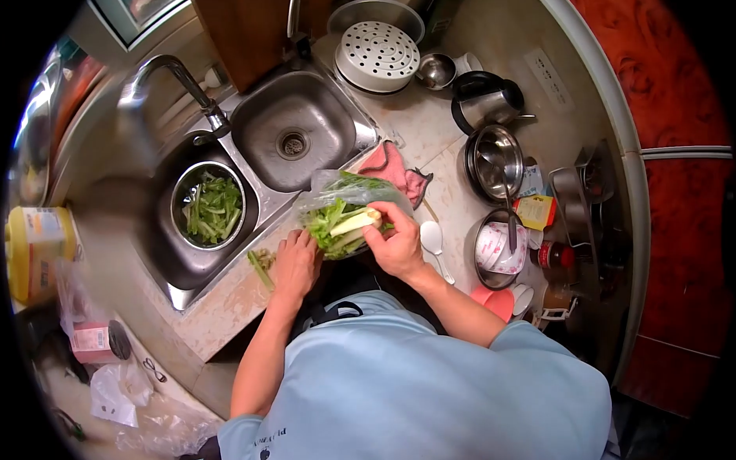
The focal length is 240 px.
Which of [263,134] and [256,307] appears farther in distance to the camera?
[263,134]

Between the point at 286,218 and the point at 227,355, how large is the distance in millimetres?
455

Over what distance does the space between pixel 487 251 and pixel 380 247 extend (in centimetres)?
36.2

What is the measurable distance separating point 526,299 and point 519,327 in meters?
0.462

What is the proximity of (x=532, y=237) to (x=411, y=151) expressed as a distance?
499mm

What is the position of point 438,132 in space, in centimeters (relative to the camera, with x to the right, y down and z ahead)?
(19.8, -27.9, 62.9)

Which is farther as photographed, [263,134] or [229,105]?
[263,134]

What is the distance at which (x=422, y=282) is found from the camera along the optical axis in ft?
1.180

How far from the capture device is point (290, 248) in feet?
1.437

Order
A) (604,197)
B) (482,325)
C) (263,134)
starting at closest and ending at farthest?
(482,325) → (604,197) → (263,134)

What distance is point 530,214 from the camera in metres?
0.621

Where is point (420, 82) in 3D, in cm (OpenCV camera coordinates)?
(15.6, -44.3, 61.7)

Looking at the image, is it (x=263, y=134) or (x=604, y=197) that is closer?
(x=604, y=197)

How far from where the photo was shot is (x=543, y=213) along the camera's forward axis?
58.4 cm

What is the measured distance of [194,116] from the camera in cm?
47.9

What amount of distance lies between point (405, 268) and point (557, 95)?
1.968ft

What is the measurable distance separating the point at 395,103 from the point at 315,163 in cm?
30.5

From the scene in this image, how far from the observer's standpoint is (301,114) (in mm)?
683

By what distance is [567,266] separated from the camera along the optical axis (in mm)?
602

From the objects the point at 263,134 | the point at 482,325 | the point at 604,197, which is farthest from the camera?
the point at 263,134

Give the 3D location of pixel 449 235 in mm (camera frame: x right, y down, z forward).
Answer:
(229, 16, 650)

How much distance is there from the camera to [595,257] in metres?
0.473

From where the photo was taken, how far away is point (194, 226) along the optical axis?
2.027ft
